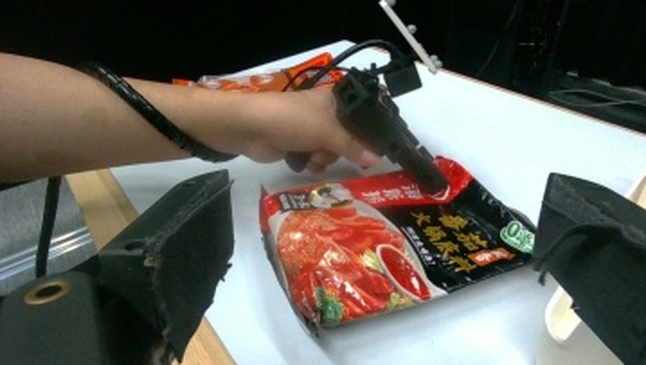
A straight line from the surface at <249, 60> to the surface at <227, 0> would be 0.211 metres long.
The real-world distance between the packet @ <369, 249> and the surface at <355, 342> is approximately 0.064 metres.
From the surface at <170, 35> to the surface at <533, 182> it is 1.153 metres.
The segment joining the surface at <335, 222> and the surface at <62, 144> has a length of 0.215 metres.
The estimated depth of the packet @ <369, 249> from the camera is 0.282 metres.
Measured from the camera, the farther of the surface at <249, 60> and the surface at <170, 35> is the surface at <249, 60>.
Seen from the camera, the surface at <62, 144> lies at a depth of 0.304 metres.
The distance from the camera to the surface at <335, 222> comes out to 0.304 metres.
